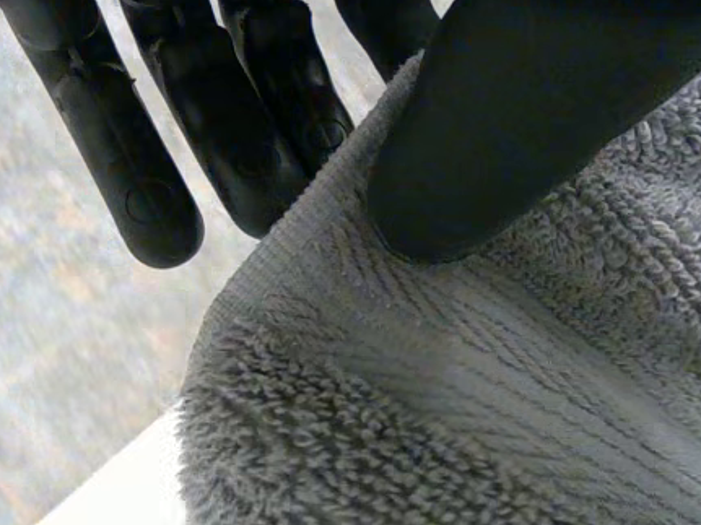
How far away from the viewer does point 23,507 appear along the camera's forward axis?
0.572m

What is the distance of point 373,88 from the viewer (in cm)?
64.1

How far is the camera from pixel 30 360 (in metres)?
0.552

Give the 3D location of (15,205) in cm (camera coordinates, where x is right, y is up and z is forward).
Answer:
(-27.8, 4.7, 52.4)

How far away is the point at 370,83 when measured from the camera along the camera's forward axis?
25.10 inches

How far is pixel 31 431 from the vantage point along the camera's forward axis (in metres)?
0.564

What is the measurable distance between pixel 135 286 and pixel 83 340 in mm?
65

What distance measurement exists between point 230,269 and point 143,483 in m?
0.203

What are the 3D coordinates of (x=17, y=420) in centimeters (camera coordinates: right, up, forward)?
(-29.2, -13.8, 55.7)

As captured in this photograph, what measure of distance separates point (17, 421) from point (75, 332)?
0.092 m

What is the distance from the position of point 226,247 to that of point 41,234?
0.529 ft

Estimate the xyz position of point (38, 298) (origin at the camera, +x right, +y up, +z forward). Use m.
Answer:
(-0.269, -0.031, 0.545)

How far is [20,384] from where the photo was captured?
21.75 inches

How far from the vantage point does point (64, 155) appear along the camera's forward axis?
53.2cm

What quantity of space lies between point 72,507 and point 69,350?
140mm

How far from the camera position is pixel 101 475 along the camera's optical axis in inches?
22.91

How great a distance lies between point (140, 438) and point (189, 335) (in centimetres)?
10.5

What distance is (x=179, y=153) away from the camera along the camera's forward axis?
570mm
